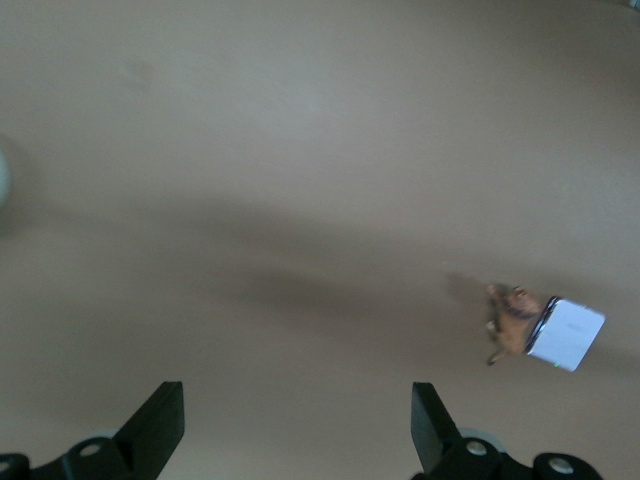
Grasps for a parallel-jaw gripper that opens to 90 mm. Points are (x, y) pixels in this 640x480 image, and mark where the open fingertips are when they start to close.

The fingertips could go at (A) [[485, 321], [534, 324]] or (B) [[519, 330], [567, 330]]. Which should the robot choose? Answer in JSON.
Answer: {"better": "A", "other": "finger_hits_object"}

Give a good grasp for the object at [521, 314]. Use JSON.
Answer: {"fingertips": [[483, 305], [537, 323]]}

